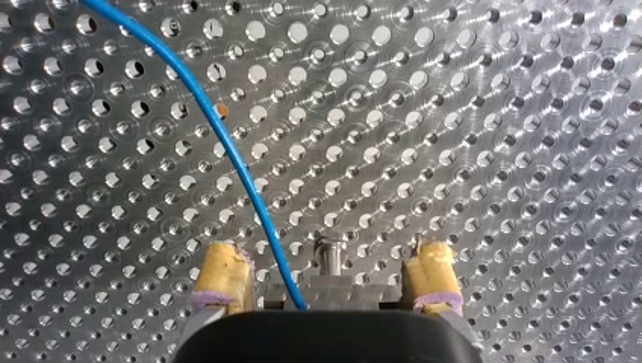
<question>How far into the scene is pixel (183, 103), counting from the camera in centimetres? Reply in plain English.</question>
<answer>The distance from the camera to pixel (183, 103) is 23.2 cm.</answer>
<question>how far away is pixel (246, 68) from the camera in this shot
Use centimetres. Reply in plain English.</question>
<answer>From where the picture was taken, pixel (246, 68) is about 22.3 cm away.</answer>
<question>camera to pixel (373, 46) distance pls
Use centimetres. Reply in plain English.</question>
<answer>Seen from the camera, pixel (373, 46) lies at a depth of 21.8 cm.</answer>
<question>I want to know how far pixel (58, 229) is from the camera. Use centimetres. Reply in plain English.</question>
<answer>From where the picture was taken, pixel (58, 229) is about 26.3 cm away.</answer>
